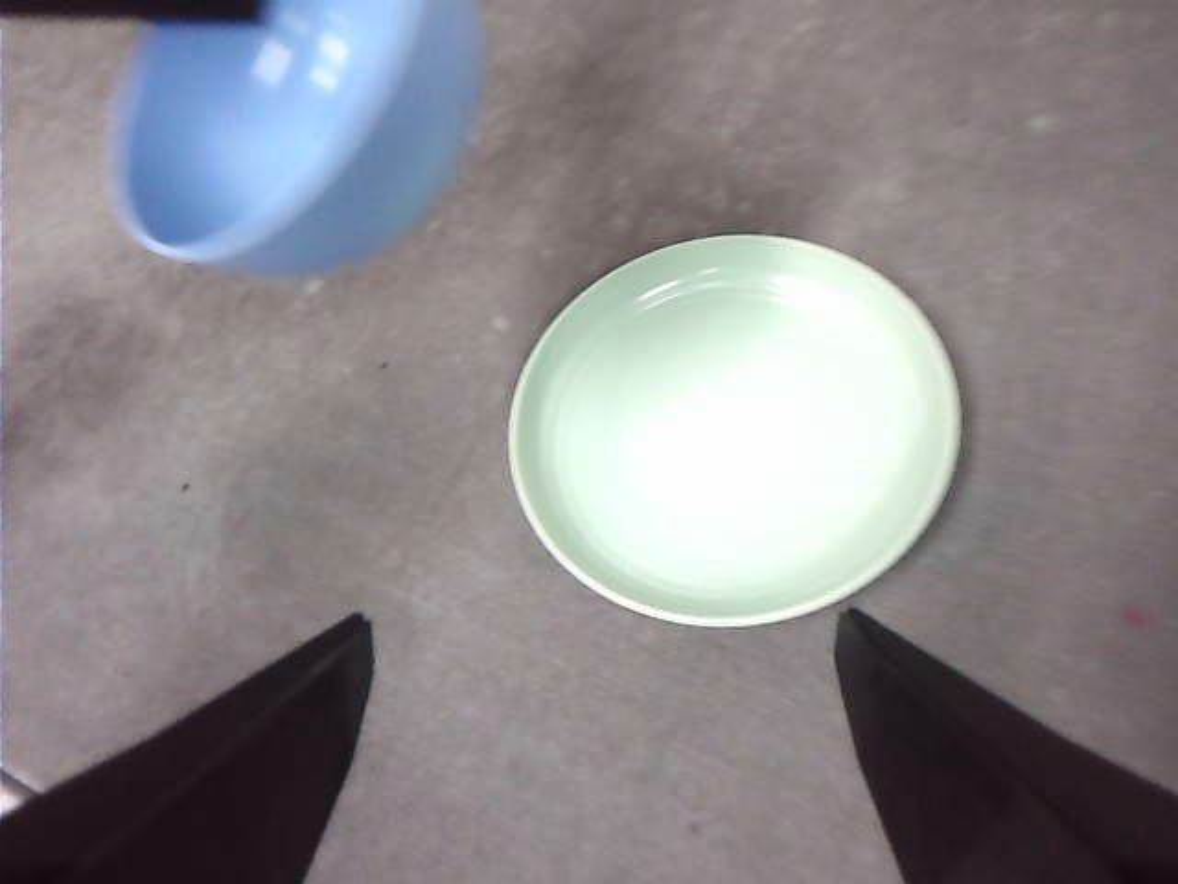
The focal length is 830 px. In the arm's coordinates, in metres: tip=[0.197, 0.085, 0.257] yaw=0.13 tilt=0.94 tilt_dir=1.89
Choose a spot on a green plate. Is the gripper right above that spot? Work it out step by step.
Green plate: pixel (739, 413)
Where the gripper would land: (750, 829)
Offset right in the picture ≈ 0.010 m
Offset up in the picture ≈ 0.180 m
Picture right, in the arm's axes = (cos(yaw), sin(yaw)) = (cos(0.13), sin(0.13)) = (0.992, 0.130)
Picture up, in the arm's axes = (-sin(yaw), cos(yaw)) = (-0.130, 0.992)
Move = offset right × picture right + offset up × picture up = 0.010 × (0.992, 0.130) + 0.180 × (-0.130, 0.992) = (-0.013, 0.180) m
Target = tip + move = (0.197, 0.085) + (-0.013, 0.180) = (0.184, 0.265) m
Length of the move = √((-0.013)² + 0.180²) = 0.180 m
Lined up (within 0.02 m)? 0.180 ≥ 0.02, so no
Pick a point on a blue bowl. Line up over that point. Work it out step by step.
Blue bowl: pixel (284, 142)
Where the gripper would land: (750, 829)
Offset right in the picture ≈ -0.141 m
Offset up in the picture ≈ 0.219 m
Picture right, in the arm's axes = (cos(yaw), sin(yaw)) = (cos(0.13), sin(0.13)) = (0.992, 0.130)
Picture up, in the arm's axes = (-sin(yaw), cos(yaw)) = (-0.130, 0.992)
Move = offset right × picture right + offset up × picture up = -0.141 × (0.992, 0.130) + 0.219 × (-0.130, 0.992) = (-0.168, 0.199) m
Target = tip + move = (0.197, 0.085) + (-0.168, 0.199) = (0.029, 0.284) m
Length of the move = √((-0.168)² + 0.199²) = 0.260 m
Lined up already (within 0.02 m)? 0.260 ≥ 0.02, so no
